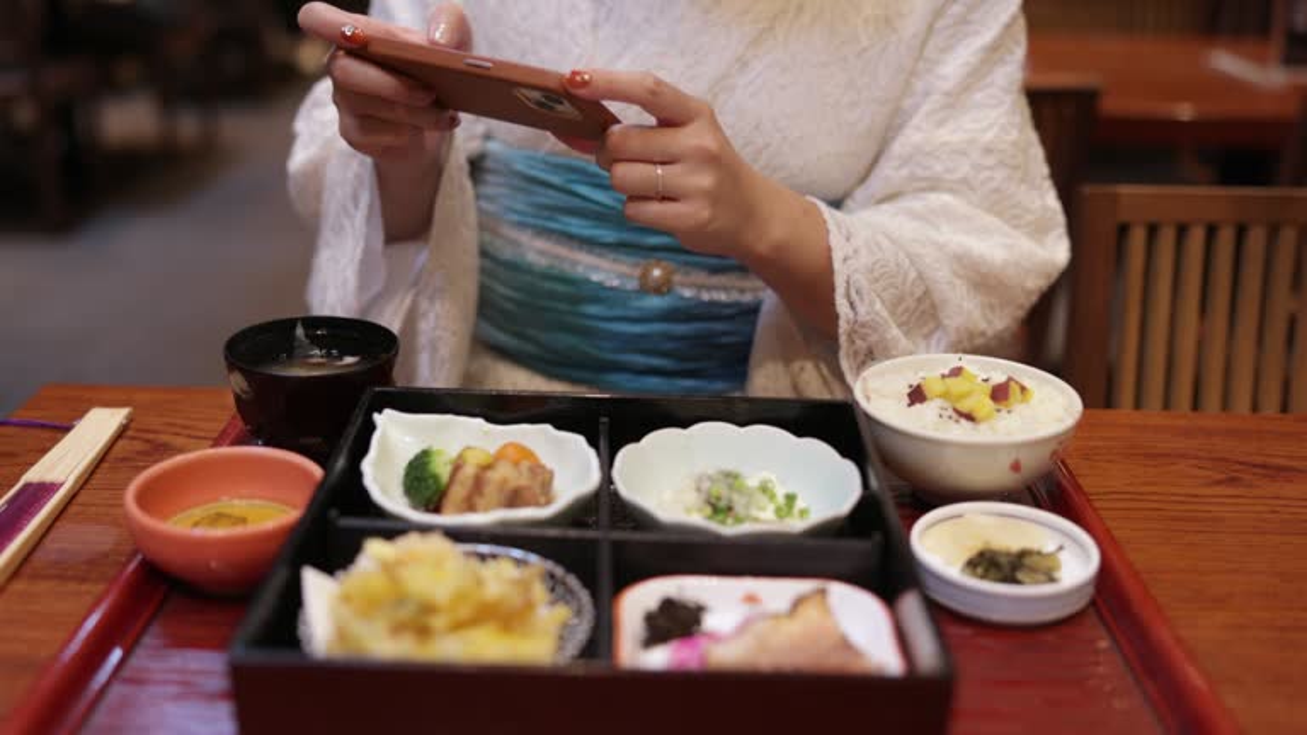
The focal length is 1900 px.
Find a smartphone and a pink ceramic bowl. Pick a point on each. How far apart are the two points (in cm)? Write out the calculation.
Smartphone: at (492, 87), depth ≈ 98.5 cm
Pink ceramic bowl: at (213, 485), depth ≈ 93.1 cm
Offset across the image ≈ 24.3 cm
Depth offset = 98.5 − 93.1 = 5.4 cm
Total distance = √(offset across the image² + depth offset²) = √(24.3² + 5.4²) = 24.9 cm
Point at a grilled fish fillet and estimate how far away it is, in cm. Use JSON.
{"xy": [792, 643], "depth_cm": 78.9}
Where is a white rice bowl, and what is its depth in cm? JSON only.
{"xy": [960, 439], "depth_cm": 93.4}
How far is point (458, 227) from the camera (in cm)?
124.8
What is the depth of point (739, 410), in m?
0.980
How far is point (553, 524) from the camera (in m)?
0.885
